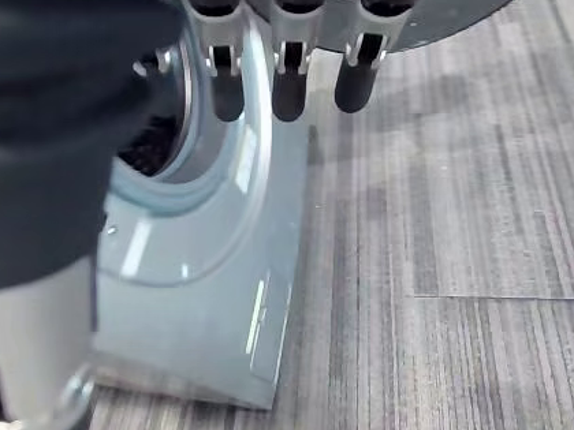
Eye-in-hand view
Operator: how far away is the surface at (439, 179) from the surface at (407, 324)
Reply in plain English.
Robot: The distance is about 22.6 centimeters.
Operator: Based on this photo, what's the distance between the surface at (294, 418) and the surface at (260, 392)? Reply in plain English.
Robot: I'd say 7.6 centimeters.
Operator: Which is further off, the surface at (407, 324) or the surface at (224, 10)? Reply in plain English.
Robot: It would be the surface at (407, 324).
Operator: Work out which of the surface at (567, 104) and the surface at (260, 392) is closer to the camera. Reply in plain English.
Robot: The surface at (260, 392).
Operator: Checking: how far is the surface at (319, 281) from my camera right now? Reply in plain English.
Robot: Somewhere near 63.1 centimeters.
